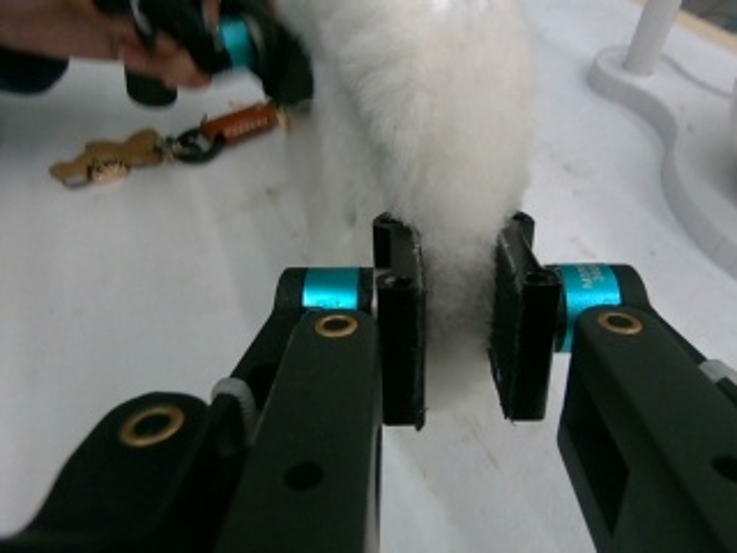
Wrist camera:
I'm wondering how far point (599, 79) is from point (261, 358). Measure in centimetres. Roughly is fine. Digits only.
33
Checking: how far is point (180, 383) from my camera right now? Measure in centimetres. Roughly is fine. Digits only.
19
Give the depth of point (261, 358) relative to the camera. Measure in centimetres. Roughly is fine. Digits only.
8
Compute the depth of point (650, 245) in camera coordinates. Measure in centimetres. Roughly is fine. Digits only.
23
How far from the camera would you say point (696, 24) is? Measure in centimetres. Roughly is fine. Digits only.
39
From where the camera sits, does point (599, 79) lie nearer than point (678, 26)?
Yes.
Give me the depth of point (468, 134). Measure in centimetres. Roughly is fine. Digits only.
10
